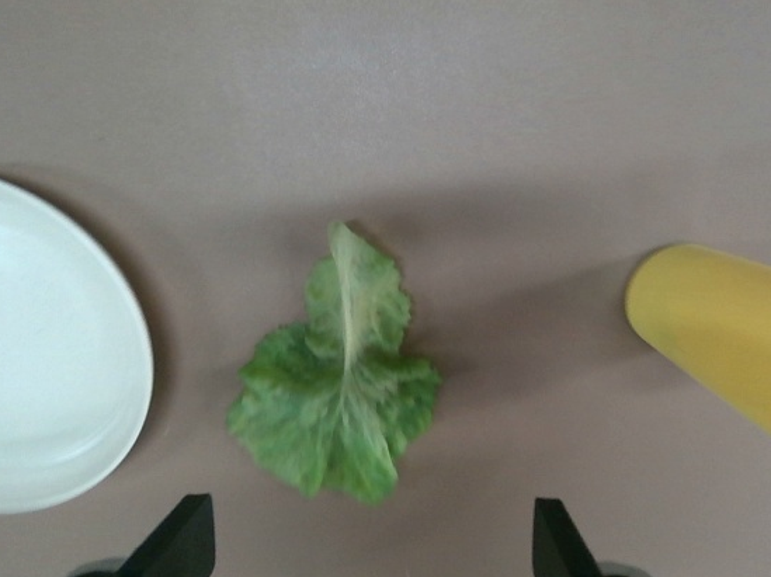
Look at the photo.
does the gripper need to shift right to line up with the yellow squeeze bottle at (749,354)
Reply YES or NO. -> YES.
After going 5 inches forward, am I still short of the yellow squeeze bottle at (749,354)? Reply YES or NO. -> NO.
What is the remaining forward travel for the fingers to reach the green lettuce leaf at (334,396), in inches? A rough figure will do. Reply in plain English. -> Around 6 inches to go.
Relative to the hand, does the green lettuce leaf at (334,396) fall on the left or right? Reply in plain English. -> It's left for the green lettuce leaf at (334,396).
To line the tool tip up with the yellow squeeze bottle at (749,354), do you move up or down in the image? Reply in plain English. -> Up, in the image.
